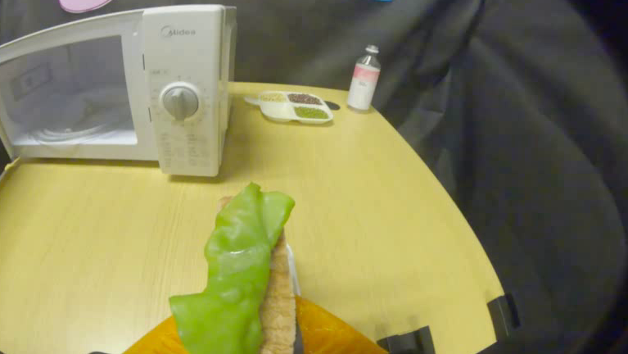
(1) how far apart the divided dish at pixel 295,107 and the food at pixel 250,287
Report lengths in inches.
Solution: Approximately 22.4 in.
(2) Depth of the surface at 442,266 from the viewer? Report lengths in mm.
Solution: That's 334 mm.
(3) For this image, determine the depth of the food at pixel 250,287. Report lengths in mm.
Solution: 86 mm or so.
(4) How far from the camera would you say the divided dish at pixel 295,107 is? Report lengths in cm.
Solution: Depth: 60.5 cm.
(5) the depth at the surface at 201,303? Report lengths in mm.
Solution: Close to 75 mm.
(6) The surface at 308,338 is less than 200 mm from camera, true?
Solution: Yep
